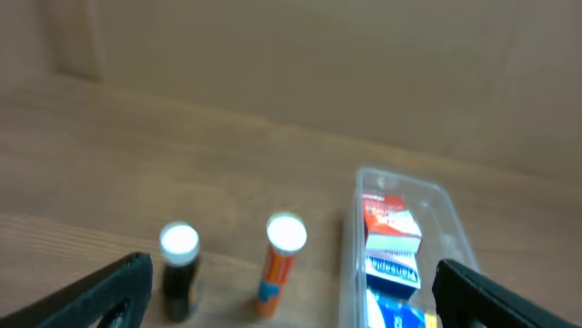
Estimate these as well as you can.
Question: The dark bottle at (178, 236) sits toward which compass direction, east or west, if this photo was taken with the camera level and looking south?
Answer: east

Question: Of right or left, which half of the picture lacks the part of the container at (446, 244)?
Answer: left

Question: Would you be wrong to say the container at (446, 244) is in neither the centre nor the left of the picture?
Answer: no

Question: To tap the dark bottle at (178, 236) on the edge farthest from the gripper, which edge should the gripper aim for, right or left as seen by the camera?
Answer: left

